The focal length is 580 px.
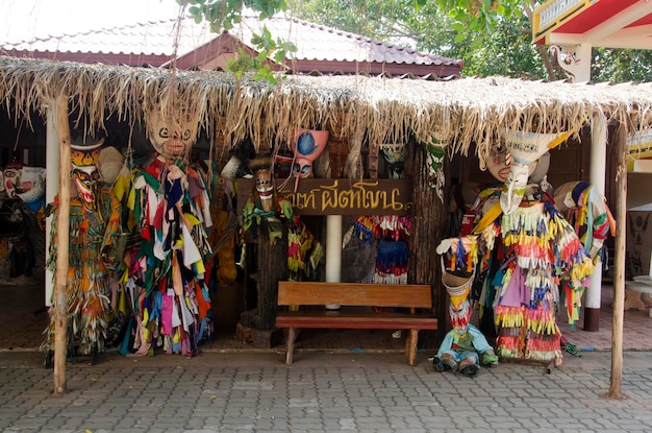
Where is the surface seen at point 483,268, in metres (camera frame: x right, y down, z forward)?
(1.50, 0.49, 5.52)

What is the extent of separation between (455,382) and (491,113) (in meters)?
2.25

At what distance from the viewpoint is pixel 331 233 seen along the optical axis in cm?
584

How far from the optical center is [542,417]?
414 centimetres

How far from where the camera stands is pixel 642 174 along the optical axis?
10383mm

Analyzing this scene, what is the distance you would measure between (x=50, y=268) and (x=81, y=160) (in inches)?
39.1

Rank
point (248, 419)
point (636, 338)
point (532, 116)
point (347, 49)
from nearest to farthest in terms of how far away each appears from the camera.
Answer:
point (248, 419), point (532, 116), point (636, 338), point (347, 49)

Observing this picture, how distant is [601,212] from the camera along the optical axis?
530 cm

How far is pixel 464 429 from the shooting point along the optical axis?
3920mm

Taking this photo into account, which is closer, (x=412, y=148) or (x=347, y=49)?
(x=412, y=148)

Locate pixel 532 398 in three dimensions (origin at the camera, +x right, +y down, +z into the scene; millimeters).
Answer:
(1610, 1411, 4520)

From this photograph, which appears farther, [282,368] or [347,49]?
[347,49]

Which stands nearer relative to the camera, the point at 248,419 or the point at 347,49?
the point at 248,419

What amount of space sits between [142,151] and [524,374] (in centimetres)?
416

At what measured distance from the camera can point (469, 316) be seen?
5242 millimetres

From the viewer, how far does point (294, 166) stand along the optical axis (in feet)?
18.5

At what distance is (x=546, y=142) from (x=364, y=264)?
2425 millimetres

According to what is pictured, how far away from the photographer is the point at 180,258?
5.34 m

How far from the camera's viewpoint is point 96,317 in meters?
5.13

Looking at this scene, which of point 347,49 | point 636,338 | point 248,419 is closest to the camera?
point 248,419

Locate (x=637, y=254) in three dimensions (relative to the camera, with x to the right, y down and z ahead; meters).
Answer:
(5.10, 0.61, 9.49)

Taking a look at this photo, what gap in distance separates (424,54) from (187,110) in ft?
16.0

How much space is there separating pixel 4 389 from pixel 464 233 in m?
4.27
